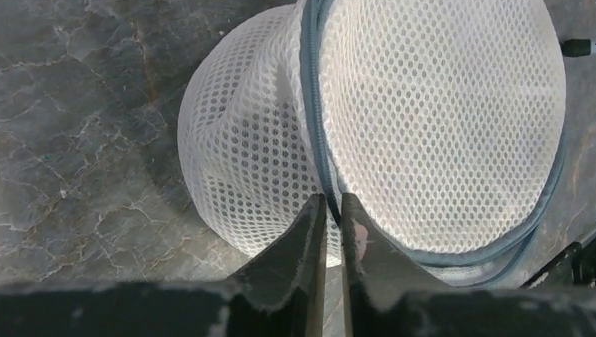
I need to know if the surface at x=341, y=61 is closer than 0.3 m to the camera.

Yes.

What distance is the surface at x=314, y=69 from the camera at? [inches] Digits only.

5.8

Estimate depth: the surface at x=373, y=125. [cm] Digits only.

16.3

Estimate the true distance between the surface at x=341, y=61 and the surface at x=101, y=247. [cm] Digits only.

15.5

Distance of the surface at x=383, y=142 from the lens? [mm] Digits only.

166

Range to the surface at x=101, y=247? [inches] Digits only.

8.9

